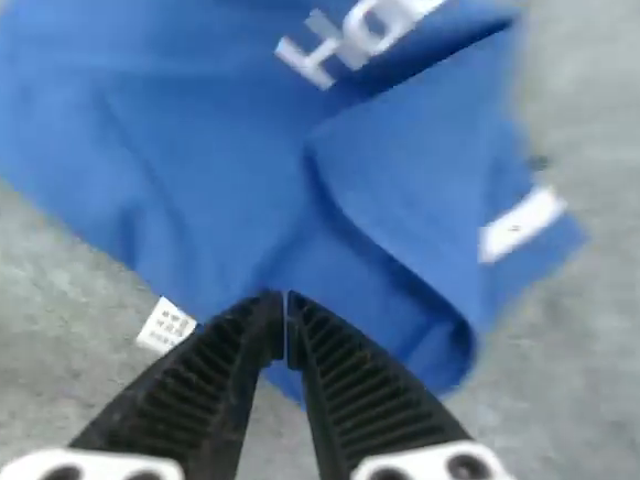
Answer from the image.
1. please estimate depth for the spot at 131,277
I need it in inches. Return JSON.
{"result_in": 7}
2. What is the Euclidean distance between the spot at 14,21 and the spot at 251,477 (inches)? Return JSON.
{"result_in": 8}
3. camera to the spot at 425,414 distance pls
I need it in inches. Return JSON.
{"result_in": 4}
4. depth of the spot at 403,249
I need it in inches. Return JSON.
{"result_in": 7}
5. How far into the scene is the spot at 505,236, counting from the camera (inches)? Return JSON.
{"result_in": 7}
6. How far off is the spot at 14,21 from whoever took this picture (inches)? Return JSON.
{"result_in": 6}
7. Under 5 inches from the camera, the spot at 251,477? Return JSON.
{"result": false}
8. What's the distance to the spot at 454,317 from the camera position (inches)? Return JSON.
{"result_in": 7}
